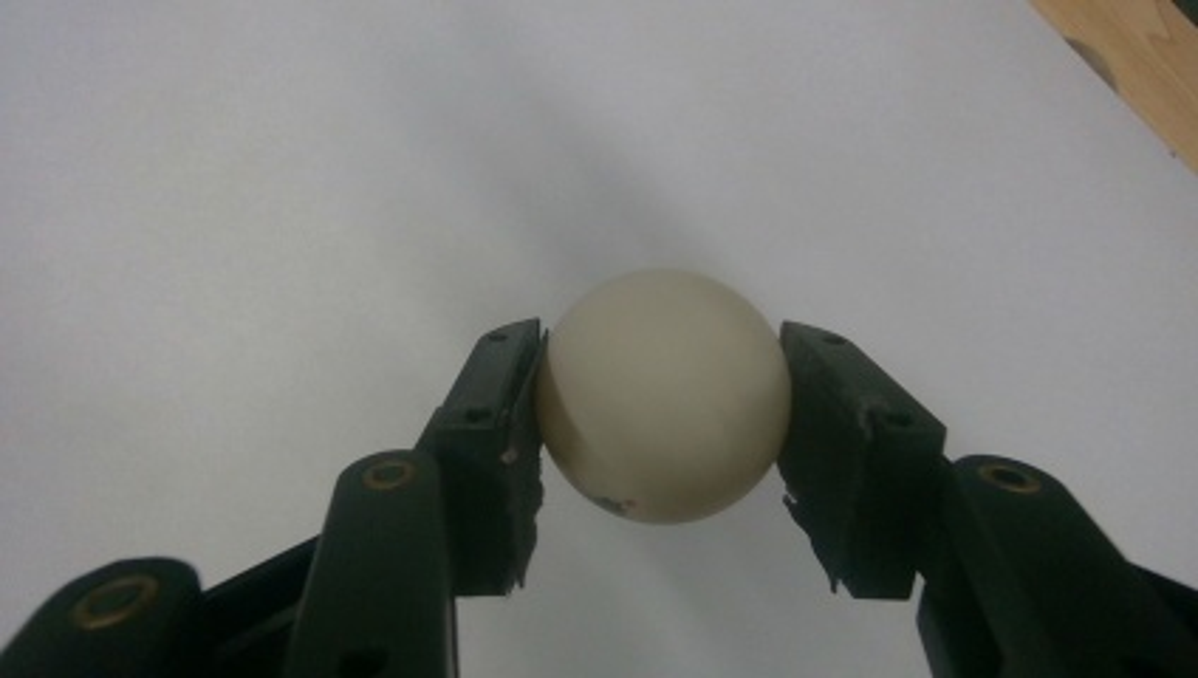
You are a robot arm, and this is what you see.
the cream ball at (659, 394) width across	1.5 in
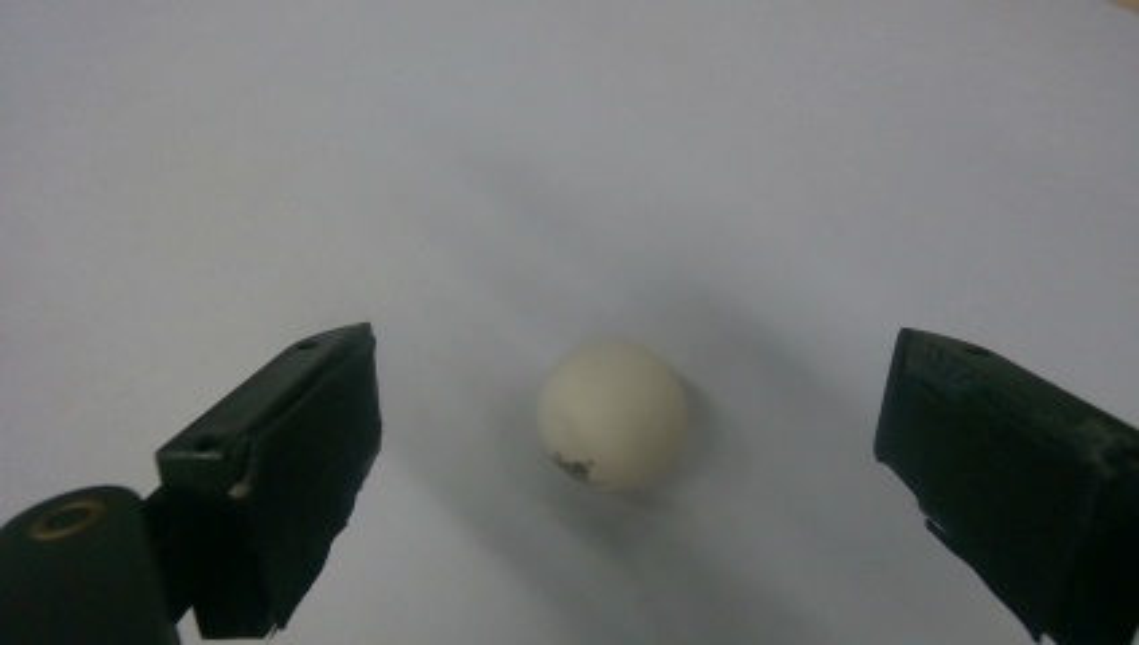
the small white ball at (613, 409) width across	1.5 in
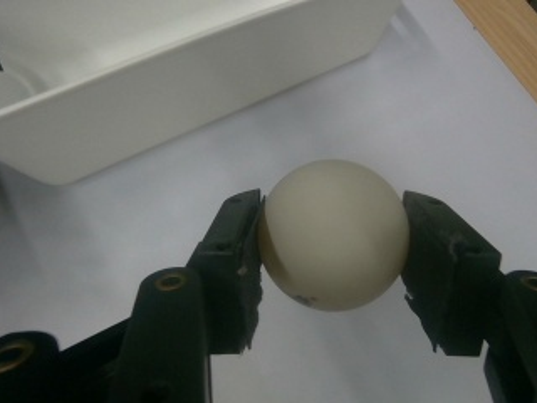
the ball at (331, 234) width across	1.4 in
